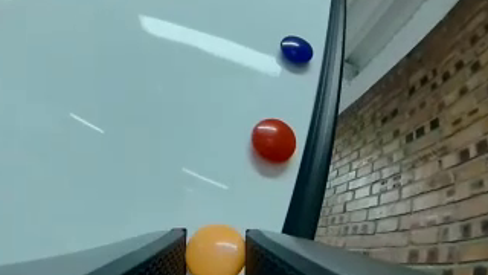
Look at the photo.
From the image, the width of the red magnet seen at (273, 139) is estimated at 3 cm.
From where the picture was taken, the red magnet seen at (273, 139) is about 14 cm away.
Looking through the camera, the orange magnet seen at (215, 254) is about 11 cm away.
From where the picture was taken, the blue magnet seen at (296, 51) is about 19 cm away.
